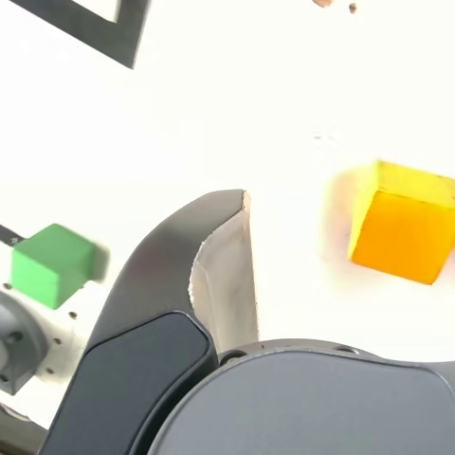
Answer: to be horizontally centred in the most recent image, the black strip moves right.
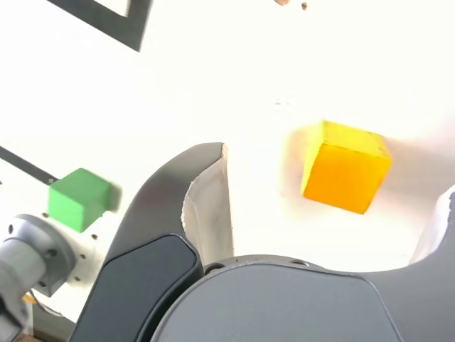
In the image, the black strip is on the left.
